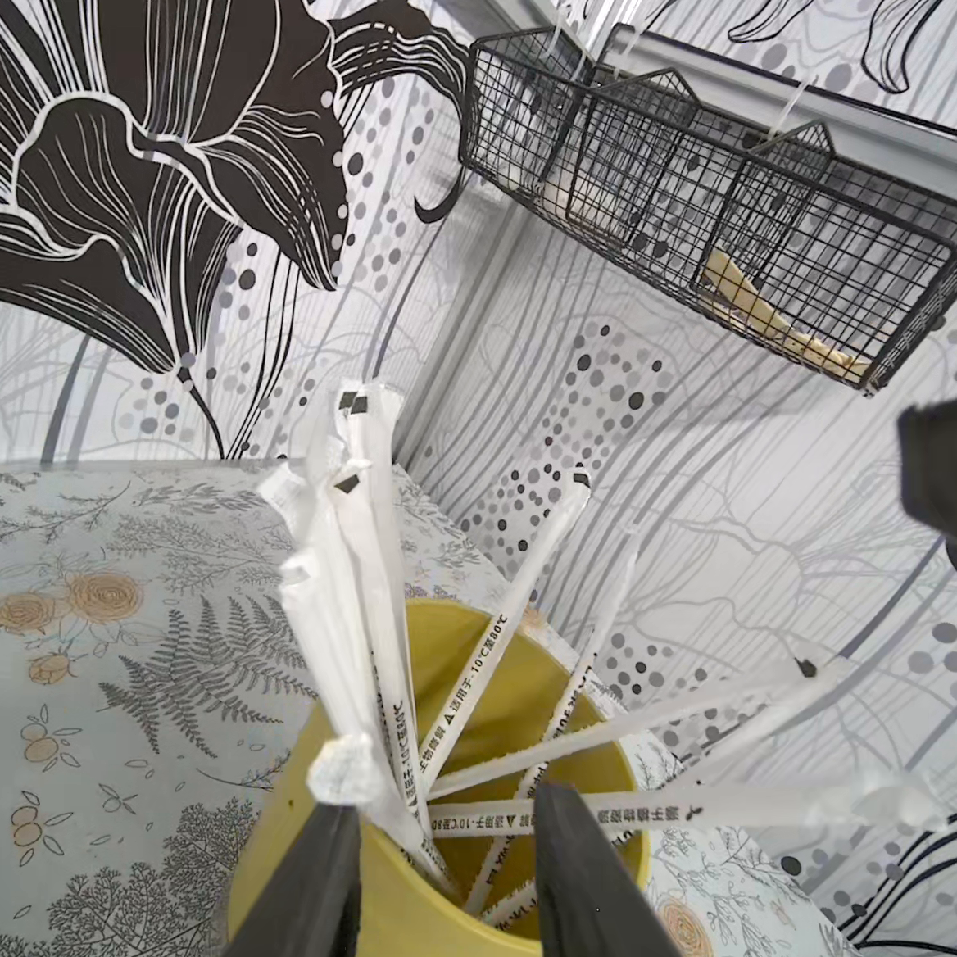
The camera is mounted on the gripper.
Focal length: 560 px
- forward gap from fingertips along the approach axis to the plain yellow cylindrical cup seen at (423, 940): 0.011 m
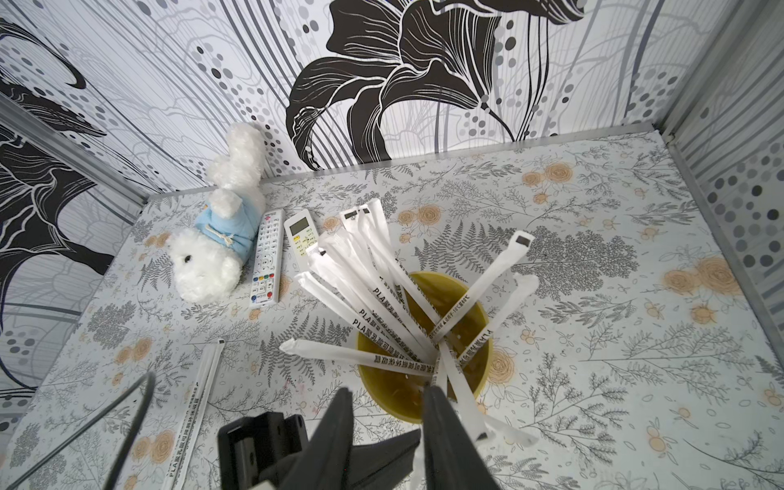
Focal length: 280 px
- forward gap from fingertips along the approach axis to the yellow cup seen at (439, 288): 0.154 m
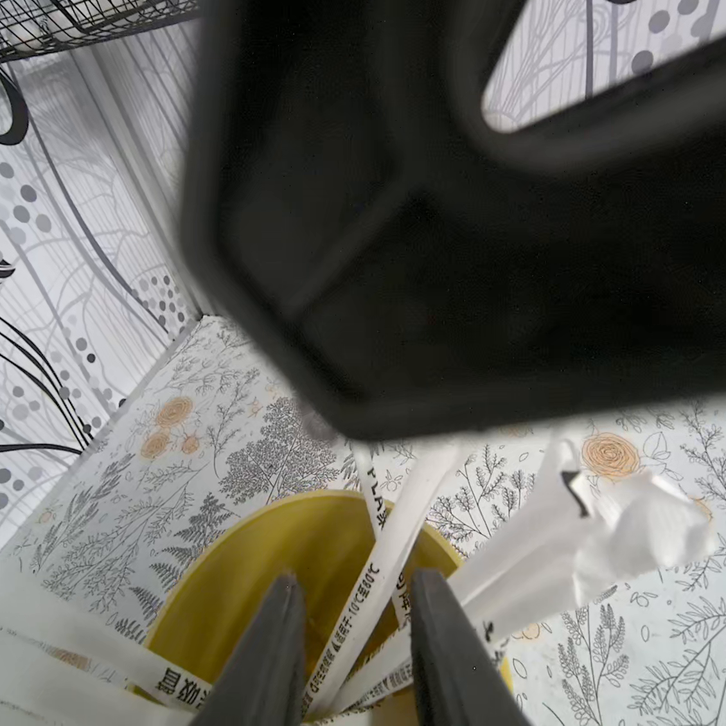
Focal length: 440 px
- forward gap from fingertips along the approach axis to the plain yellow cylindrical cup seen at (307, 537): 0.060 m
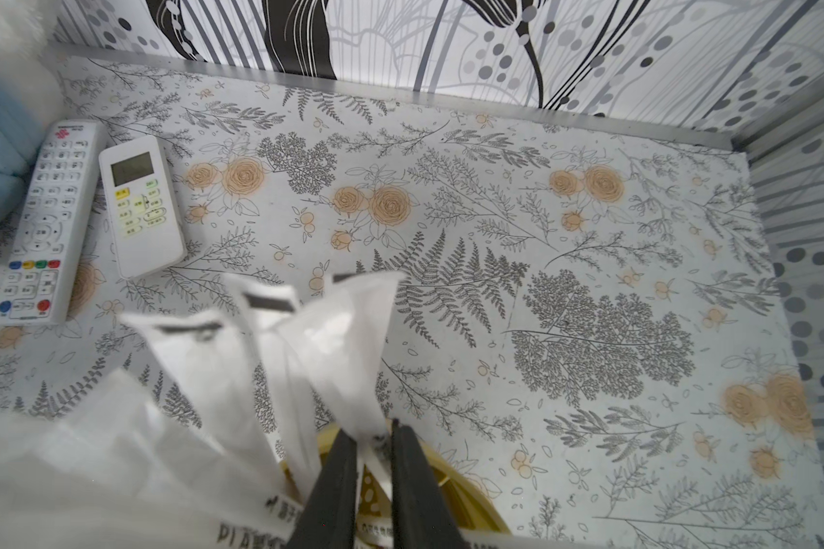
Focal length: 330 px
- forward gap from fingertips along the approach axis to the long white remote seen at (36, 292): 0.160 m
